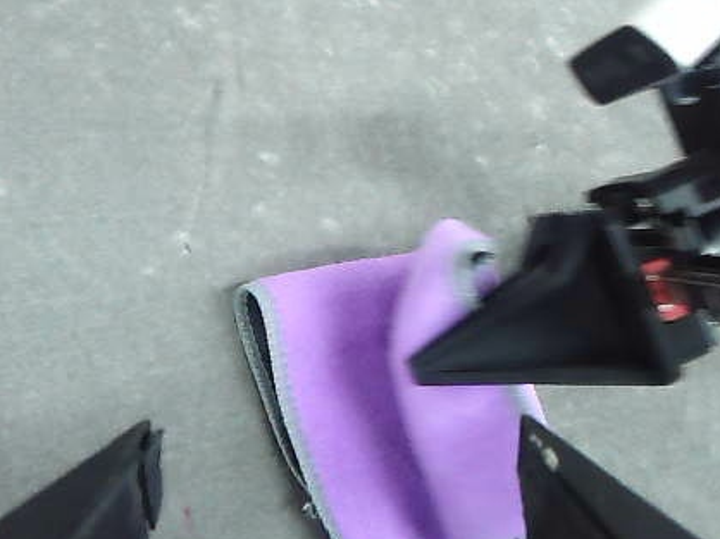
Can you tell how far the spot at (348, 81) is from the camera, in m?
0.432 m.
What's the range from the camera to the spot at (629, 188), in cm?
28.8 cm.
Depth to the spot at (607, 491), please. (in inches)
4.1 in.
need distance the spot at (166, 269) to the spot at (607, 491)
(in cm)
25.6 cm.
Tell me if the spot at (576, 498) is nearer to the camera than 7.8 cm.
No.
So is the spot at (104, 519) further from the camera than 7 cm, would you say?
Yes.
